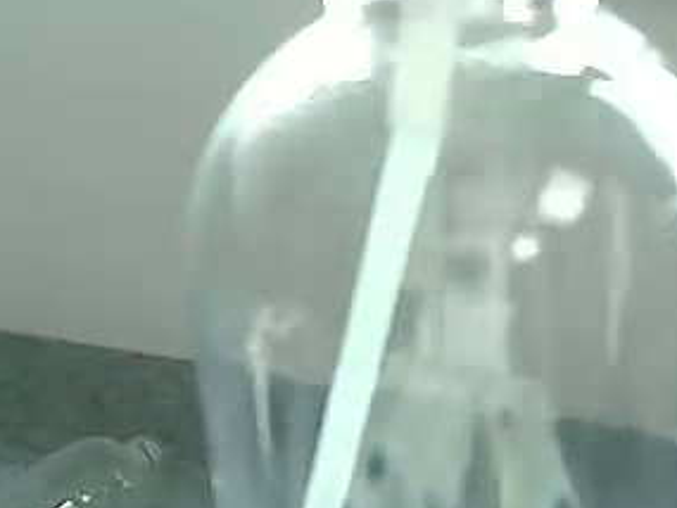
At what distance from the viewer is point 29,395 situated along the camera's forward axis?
1.705 feet

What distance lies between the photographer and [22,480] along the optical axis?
45.9cm

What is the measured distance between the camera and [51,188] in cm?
53.7

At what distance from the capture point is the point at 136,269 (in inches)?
21.60

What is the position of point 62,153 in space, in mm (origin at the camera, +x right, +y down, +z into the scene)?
(-131, -47, 528)

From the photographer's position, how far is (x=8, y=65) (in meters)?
0.514

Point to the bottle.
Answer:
(469,411)

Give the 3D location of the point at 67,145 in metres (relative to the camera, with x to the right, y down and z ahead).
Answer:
(-0.128, -0.050, 0.527)

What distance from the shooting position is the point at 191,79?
1.658ft

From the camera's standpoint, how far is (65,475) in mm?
463

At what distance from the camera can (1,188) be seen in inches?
21.27
